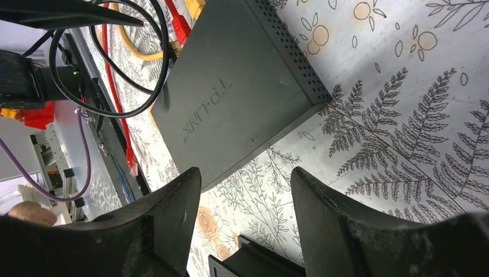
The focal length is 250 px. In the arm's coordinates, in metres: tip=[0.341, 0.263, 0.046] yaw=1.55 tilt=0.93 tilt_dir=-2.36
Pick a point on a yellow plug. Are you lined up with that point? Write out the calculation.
Yellow plug: at (194, 11)
Going straight down, the gripper lands at: (287, 155)
Error right in the image: about -0.074 m
Error up in the image: about 0.100 m
Image right, in the arm's axes = (cos(yaw), sin(yaw)) = (cos(1.55), sin(1.55)) = (0.021, 1.000)
Image up, in the arm's axes = (-sin(yaw), cos(yaw)) = (-1.000, 0.021)
Move = error right * image right + error up * image up = -0.074 * (0.021, 1.000) + 0.100 * (-1.000, 0.021) = (-0.102, -0.072) m
Goal = tip + move = (0.341, 0.263) + (-0.102, -0.072) = (0.239, 0.191) m
Distance to move = sqrt((-0.102)^2 + (-0.072)^2) = 0.125 m
Lined up (within 0.02 m)? 0.125 >= 0.02, so no
